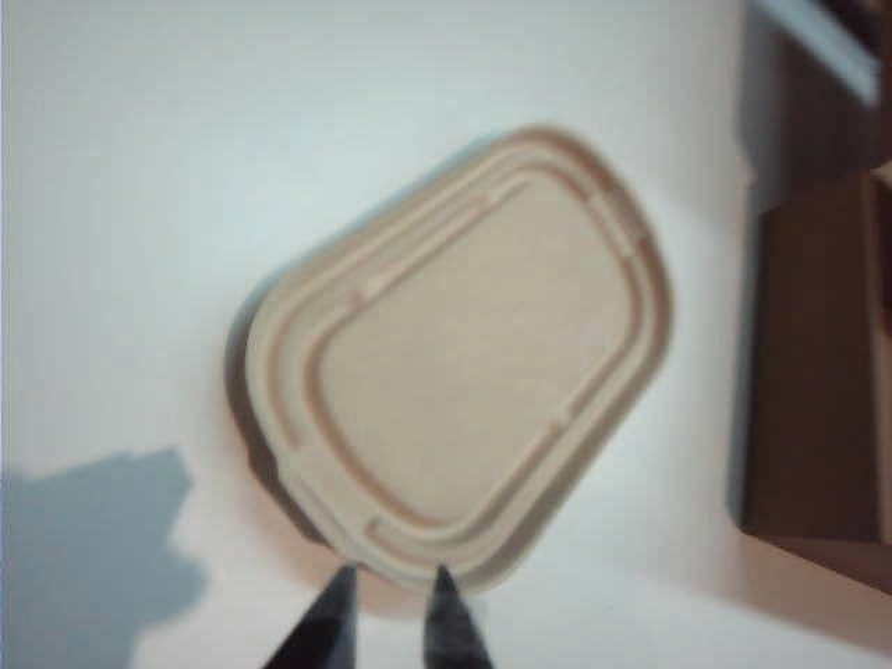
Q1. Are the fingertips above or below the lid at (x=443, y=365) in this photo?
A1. below

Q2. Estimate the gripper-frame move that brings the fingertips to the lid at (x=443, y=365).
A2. 3 mm to the right, then 42 mm down, then 132 mm forward

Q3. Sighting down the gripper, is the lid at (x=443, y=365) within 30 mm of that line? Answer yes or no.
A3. no

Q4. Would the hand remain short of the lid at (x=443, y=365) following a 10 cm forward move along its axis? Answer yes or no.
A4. yes

